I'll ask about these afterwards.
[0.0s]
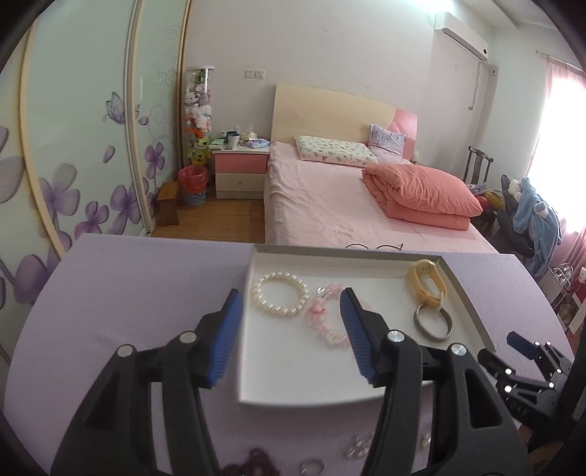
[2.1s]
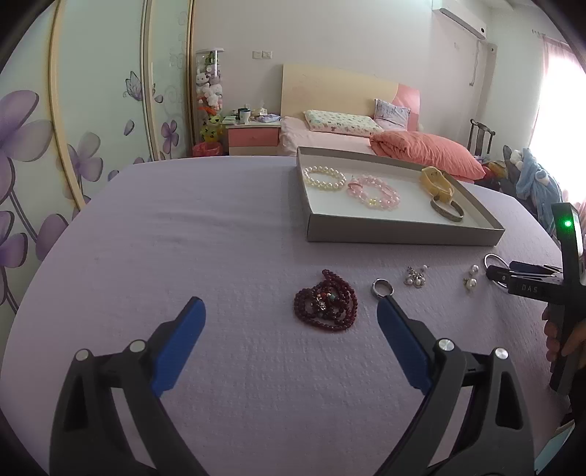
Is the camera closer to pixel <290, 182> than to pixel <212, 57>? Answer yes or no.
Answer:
yes
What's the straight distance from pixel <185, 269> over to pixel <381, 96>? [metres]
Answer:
approximately 2.39 metres
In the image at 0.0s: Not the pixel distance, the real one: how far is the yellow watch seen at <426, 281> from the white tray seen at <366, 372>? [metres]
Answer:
approximately 0.33 metres
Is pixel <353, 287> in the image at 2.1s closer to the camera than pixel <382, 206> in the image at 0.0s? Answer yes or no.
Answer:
yes
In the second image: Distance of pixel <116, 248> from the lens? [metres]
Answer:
approximately 0.20 metres
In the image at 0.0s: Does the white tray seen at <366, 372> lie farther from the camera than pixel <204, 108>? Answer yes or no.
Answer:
no
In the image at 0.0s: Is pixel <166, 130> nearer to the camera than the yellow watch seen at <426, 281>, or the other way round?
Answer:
the yellow watch seen at <426, 281>
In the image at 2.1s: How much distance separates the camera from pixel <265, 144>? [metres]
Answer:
approximately 1.81 metres
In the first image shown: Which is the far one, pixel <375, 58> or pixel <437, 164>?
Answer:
pixel <437, 164>
